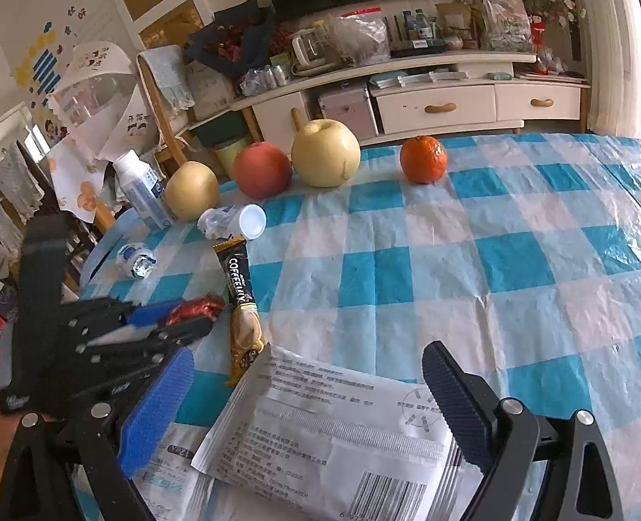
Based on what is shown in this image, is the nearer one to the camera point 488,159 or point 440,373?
point 440,373

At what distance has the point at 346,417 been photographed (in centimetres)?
13.1

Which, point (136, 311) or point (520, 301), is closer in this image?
point (520, 301)

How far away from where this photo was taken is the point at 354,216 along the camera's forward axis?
0.286 m

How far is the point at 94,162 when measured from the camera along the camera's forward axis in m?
0.975

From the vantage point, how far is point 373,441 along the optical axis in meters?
0.118

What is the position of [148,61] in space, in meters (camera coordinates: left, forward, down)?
(0.749, 0.918, -0.889)

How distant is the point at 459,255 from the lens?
0.694 ft

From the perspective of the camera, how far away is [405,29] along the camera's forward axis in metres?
1.049

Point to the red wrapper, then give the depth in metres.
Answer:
(196, 307), 0.223 metres

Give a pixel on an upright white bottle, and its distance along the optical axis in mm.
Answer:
(141, 188), 361 mm

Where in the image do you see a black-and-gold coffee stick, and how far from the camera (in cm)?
(241, 293), 23.2 cm

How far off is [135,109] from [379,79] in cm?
109.0

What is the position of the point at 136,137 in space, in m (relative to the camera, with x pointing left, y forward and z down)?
(0.862, 1.105, -0.587)

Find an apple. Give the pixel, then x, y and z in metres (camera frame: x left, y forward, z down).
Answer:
(260, 169), at (0.071, 0.336, -0.109)

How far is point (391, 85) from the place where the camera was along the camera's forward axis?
3.602 ft

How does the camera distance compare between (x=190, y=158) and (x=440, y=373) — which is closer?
(x=440, y=373)

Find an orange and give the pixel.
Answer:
[423,159]

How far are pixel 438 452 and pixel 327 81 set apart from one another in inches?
51.00

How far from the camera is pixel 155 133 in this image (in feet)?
3.892

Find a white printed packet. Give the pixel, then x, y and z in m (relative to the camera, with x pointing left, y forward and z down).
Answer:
(332, 441), at (-0.006, 0.123, 0.087)

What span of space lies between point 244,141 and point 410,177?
131.7 centimetres

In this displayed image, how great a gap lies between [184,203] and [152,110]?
111.3cm
